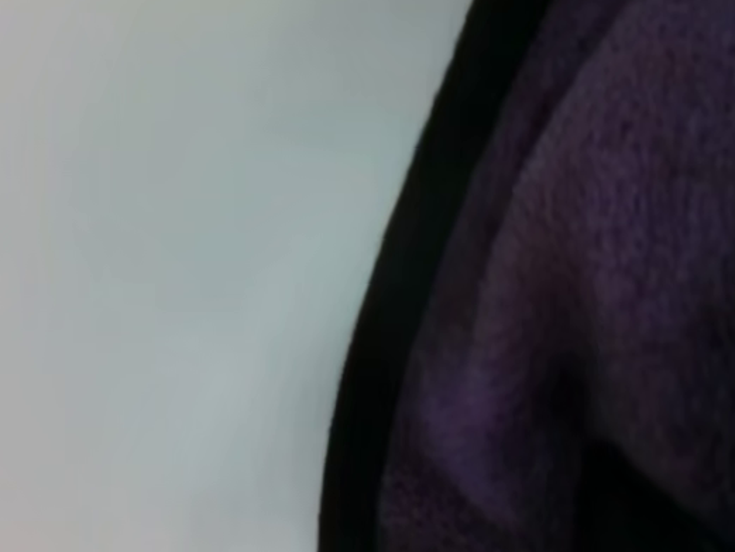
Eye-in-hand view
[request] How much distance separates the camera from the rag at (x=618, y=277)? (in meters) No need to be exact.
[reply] 0.11
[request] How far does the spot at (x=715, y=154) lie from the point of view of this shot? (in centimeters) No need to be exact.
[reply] 11
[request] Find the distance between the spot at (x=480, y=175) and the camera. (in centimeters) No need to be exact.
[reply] 12
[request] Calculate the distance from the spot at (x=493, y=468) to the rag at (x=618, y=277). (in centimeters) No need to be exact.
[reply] 3
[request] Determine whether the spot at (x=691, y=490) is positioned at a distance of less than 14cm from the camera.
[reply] Yes
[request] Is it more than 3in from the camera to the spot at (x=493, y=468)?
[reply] Yes
